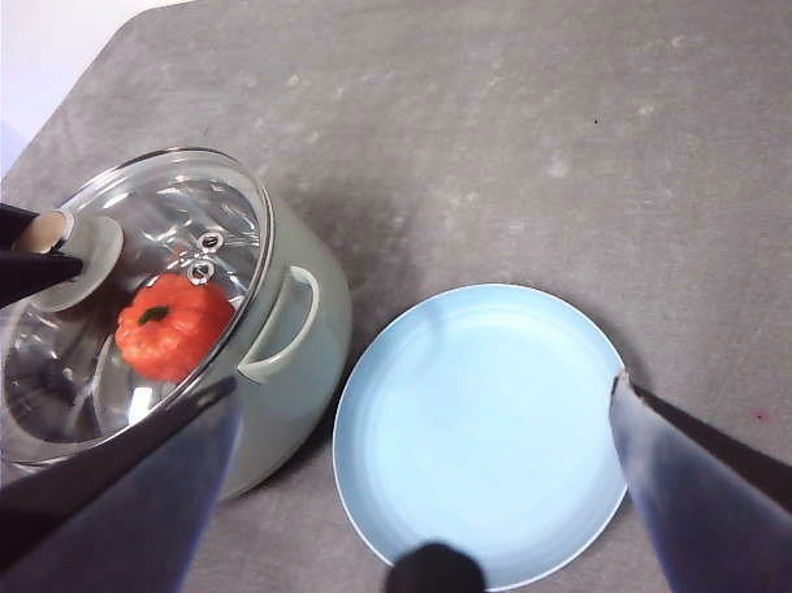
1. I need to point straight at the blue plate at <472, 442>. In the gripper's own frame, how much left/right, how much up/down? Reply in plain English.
Aligning the claw with the blue plate at <472, 442> in the gripper's frame takes 3.1 cm to the right and 17.1 cm down.
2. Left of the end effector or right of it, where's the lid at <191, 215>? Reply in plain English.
From the hand's current position, the lid at <191, 215> is to the left.
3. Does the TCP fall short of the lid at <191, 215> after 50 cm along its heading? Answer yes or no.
No.
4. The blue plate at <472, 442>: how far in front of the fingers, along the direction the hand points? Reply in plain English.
Along the gripper's pointing direction, the blue plate at <472, 442> lies ahead of the fingertips by 21.0 cm.
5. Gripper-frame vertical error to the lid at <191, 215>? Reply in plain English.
For the arm to point straight at the lid at <191, 215>, its up/down shift in the end effector's frame is 4.9 cm down.
